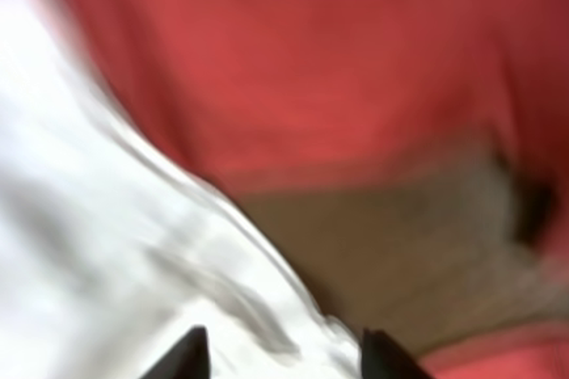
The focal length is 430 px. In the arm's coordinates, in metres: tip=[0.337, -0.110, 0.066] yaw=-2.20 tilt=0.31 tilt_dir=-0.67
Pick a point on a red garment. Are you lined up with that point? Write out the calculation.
Red garment: pixel (296, 68)
Going straight down, the gripper lands at: (293, 253)
Gap right in the image ≈ 0.001 m
Gap up in the image ≈ 0.073 m
Image right, in the arm's axes = (cos(yaw), sin(yaw)) = (cos(-2.20), sin(-2.20)) = (-0.589, -0.808)
Image up, in the arm's axes = (-sin(yaw), cos(yaw)) = (0.808, -0.589)
Move = gap right · image right + gap up · image up = 0.001 · (-0.589, -0.808) + 0.073 · (0.808, -0.589) = (0.058, -0.044) m
Goal = tip + move = (0.337, -0.110) + (0.058, -0.044) = (0.395, -0.154) m
Length of the move = √(0.058² + (-0.044)²) = 0.073 m
Lined up (within 0.02 m)? 0.073 ≥ 0.02, so no
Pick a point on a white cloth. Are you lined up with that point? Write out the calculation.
White cloth: pixel (64, 251)
Going straight down, the gripper lands at: (293, 253)
Gap right in the image ≈ -0.095 m
Gap up in the image ≈ -0.001 m
Image right, in the arm's axes = (cos(yaw), sin(yaw)) = (cos(-2.20), sin(-2.20)) = (-0.589, -0.808)
Image up, in the arm's axes = (-sin(yaw), cos(yaw)) = (0.808, -0.589)
Move = gap right · image right + gap up · image up = -0.095 · (-0.589, -0.808) + (-0.001) · (0.808, -0.589) = (0.055, 0.077) m
Goal = tip + move = (0.337, -0.110) + (0.055, 0.077) = (0.392, -0.033) m
Length of the move = √(0.055² + 0.077²) = 0.095 m
Lined up (within 0.02 m)? 0.095 ≥ 0.02, so no
